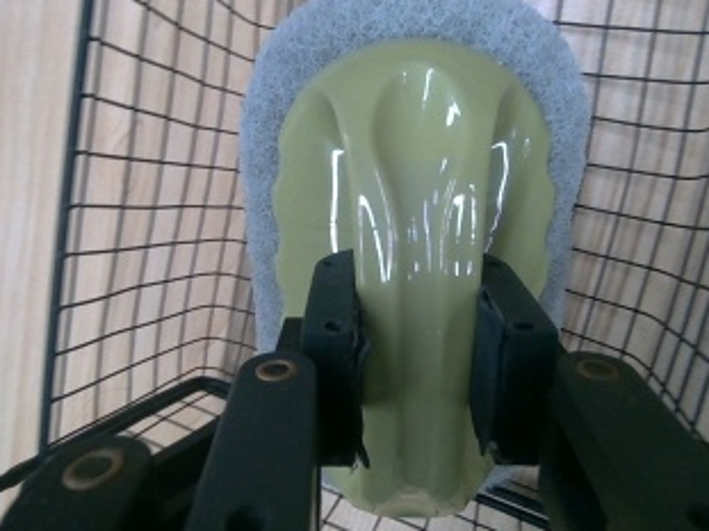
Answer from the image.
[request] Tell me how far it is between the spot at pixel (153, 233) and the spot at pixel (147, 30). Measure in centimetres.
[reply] 8.1cm
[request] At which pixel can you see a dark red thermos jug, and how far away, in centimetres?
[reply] dark red thermos jug not found
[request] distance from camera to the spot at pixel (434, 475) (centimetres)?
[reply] 8.9cm
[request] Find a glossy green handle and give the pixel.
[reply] (422, 162)
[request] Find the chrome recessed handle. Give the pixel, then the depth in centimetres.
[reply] no chrome recessed handle in view
